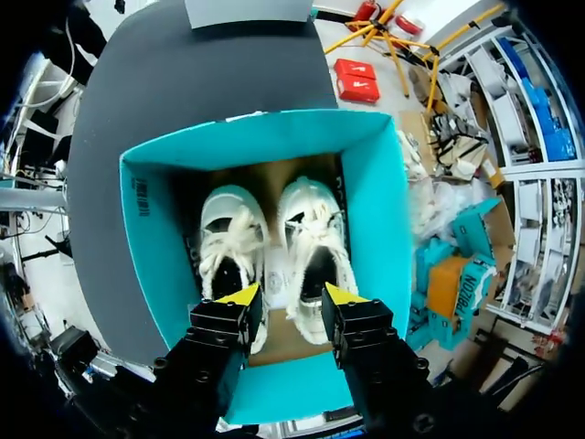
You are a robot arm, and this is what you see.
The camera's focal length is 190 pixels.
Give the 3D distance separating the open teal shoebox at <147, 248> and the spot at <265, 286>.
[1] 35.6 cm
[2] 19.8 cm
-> [2]
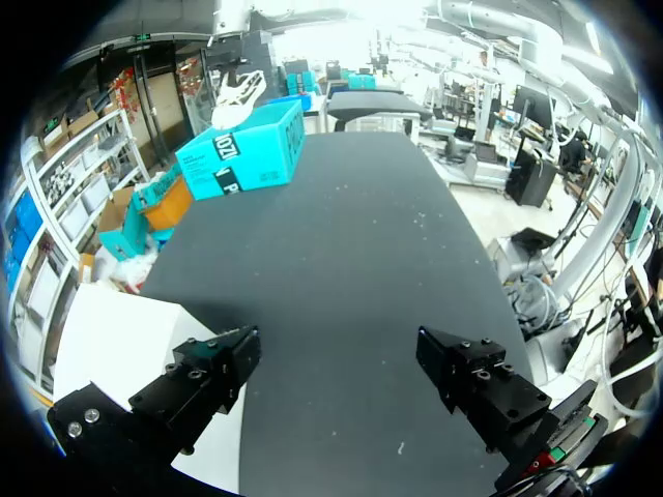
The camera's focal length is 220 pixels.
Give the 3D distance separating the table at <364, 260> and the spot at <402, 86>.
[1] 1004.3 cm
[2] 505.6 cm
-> [2]
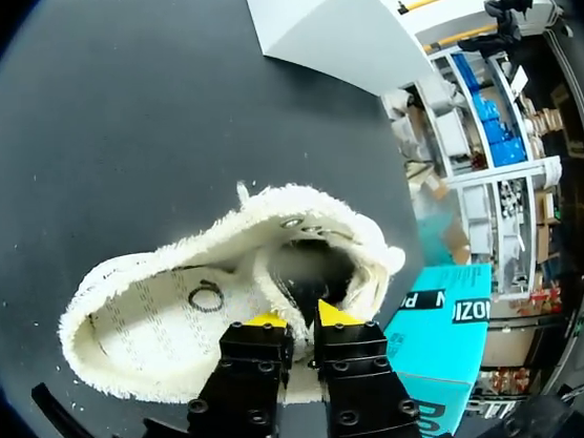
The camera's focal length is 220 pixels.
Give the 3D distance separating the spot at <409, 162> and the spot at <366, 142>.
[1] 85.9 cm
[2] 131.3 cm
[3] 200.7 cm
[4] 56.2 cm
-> [2]
